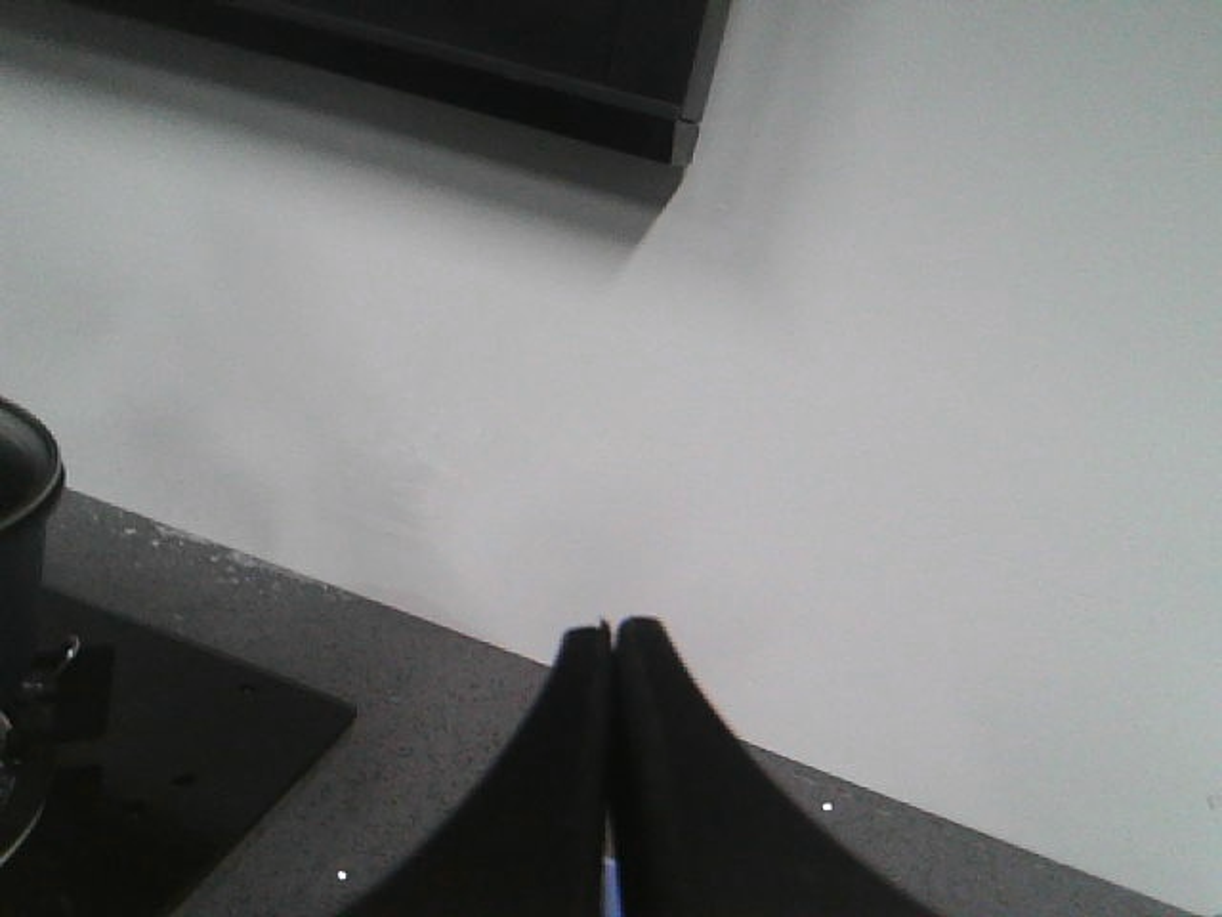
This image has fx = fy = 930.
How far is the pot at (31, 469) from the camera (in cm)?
35.7
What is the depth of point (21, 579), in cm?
32.7
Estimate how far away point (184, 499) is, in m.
0.590
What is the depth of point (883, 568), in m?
0.488
